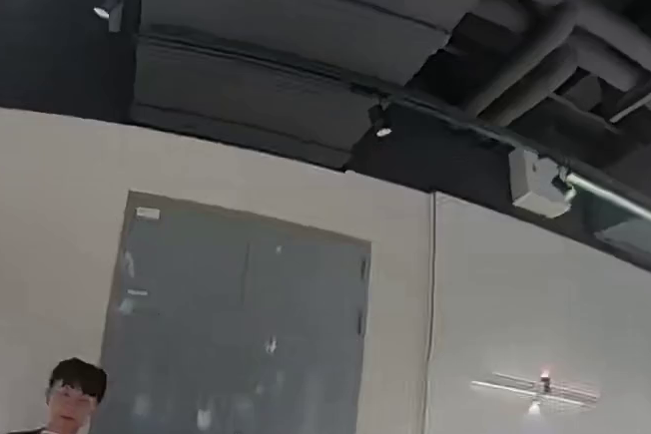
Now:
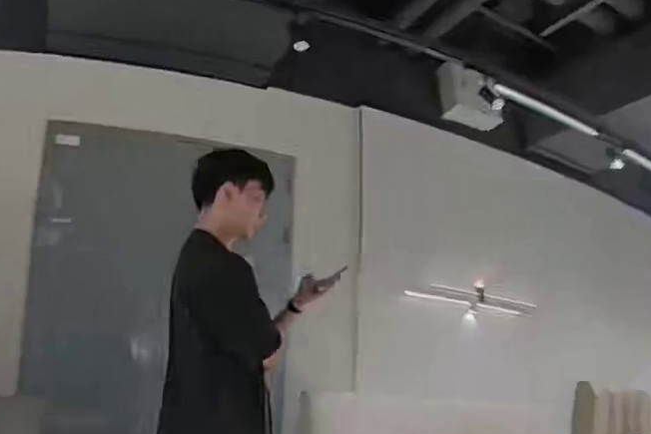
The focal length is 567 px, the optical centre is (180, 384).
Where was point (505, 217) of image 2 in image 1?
[572, 305]
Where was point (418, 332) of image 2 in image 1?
[484, 422]
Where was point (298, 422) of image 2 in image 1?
out of view
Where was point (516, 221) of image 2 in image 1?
[582, 310]
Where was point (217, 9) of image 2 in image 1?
[301, 91]
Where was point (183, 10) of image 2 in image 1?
[268, 90]
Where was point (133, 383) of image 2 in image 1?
out of view
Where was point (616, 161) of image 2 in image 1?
out of view
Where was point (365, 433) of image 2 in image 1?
out of view
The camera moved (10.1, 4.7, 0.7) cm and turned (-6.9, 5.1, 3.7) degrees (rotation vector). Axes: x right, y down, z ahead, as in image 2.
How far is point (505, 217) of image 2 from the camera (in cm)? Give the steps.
Match in image 1: (572, 305)
Lens distortion: too large to triangulate
Estimated depth ≈ 348.9 cm
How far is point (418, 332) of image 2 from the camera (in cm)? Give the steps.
Match in image 1: (484, 422)
Lens distortion: too large to triangulate
Estimated depth ≈ 331.2 cm
